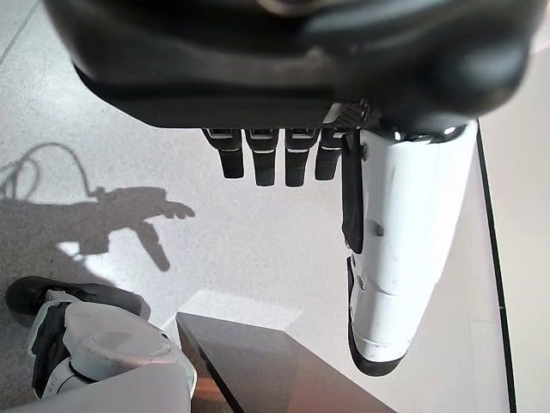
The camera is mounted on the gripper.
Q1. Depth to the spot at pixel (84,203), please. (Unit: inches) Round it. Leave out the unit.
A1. 19

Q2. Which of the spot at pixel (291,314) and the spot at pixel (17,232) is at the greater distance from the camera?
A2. spot at pixel (291,314)

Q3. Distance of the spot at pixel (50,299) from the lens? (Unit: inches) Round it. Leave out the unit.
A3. 15

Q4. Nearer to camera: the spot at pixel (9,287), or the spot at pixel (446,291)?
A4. spot at pixel (9,287)

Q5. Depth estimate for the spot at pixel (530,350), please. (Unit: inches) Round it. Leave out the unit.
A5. 49

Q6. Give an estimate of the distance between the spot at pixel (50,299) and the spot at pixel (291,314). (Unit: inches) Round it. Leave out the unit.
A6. 19

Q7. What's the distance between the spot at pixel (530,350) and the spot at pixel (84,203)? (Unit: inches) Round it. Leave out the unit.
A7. 71

